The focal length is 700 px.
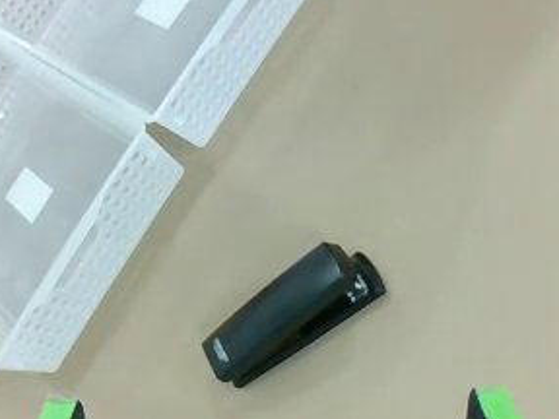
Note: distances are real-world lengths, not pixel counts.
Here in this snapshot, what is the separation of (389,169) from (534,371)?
0.542 feet

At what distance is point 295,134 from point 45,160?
0.246 m

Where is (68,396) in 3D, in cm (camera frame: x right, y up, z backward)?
(-16.3, -14.5, -51.9)

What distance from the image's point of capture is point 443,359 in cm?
41.4

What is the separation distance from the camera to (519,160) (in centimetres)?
43.5

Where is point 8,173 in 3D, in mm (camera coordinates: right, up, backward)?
(-254, 34, -630)

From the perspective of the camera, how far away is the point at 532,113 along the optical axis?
44.0 centimetres

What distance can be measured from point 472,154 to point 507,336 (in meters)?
0.122

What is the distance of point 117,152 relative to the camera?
577mm

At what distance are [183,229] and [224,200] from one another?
0.039 metres

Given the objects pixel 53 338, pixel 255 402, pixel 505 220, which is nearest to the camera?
pixel 505 220

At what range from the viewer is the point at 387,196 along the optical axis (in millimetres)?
465

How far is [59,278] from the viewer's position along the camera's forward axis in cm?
47.4

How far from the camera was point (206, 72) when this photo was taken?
0.493 meters

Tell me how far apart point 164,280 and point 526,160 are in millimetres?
271

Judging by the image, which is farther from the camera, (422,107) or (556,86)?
(422,107)

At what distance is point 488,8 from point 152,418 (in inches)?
14.90

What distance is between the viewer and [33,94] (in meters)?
0.651

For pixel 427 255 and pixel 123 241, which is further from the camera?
pixel 123 241

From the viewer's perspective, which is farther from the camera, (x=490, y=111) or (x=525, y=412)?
(x=490, y=111)

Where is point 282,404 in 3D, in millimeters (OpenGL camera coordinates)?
(2, -126, -447)

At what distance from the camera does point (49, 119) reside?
62.9 centimetres

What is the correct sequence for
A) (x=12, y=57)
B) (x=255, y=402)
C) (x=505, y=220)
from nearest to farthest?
(x=505, y=220) → (x=255, y=402) → (x=12, y=57)
